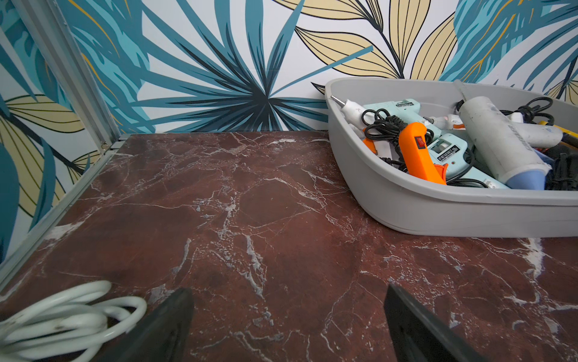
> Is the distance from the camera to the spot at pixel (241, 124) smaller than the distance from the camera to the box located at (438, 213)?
no
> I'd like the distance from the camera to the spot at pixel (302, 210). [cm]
26.7
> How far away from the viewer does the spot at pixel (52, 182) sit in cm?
30.7
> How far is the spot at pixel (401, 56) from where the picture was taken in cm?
41.1
